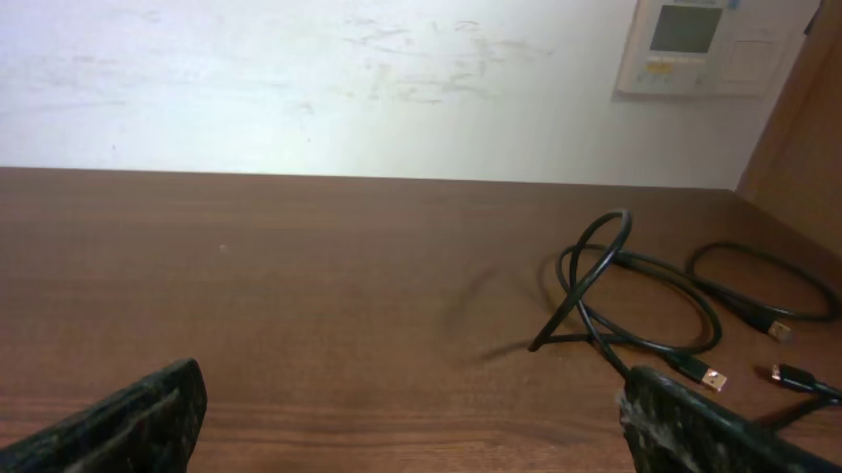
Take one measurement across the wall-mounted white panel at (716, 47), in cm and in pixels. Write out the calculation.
True size ~ 21.9 cm
Edge pixels: (626, 47), (787, 47)
Apparent size = 787 - 626 = 161 px
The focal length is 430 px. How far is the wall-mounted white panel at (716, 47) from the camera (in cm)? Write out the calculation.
Distance from the camera = focal length * true size / apparent size = 430 * 21.9 / 161 = 58.5 cm
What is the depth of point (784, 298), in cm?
42.6
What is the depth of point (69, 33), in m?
0.508
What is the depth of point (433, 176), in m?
0.630
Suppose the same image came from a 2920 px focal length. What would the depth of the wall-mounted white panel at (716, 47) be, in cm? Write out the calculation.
Distance from the camera = focal length * true size / apparent size = 2920 * 21.9 / 161 = 397.2 cm
